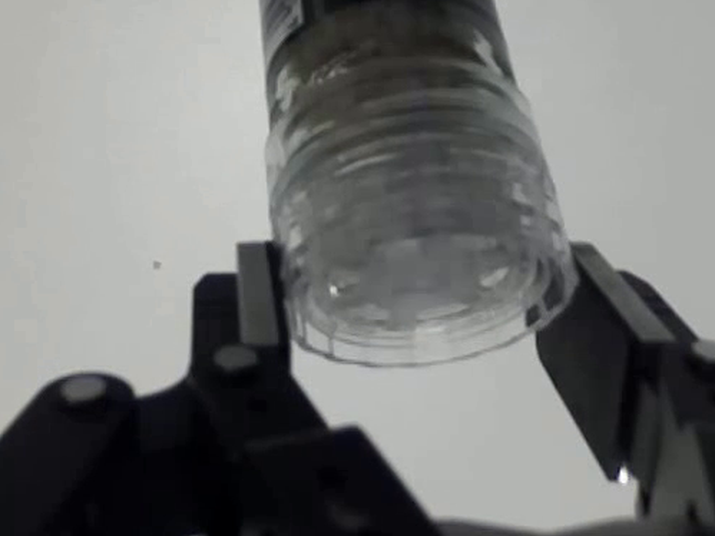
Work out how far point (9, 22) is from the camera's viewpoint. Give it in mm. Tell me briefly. Looking through the camera, point (9, 22) is about 285 mm away.
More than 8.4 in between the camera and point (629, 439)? No
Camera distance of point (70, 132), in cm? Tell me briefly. Point (70, 132) sits 30.5 cm from the camera.
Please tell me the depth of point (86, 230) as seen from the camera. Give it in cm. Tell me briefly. Looking through the camera, point (86, 230) is about 32.3 cm away.
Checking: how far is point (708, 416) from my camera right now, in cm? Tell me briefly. Measured from the camera, point (708, 416) is 11.8 cm away.
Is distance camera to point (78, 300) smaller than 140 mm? No
